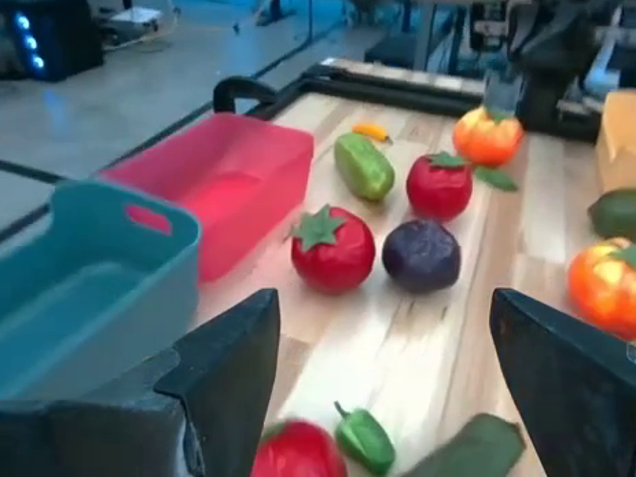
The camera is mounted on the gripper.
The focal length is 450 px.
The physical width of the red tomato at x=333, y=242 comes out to 65mm.
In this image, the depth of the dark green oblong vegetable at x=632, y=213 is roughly 423mm.
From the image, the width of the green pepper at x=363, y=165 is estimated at 52mm.
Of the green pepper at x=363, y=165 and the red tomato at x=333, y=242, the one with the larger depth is the green pepper.
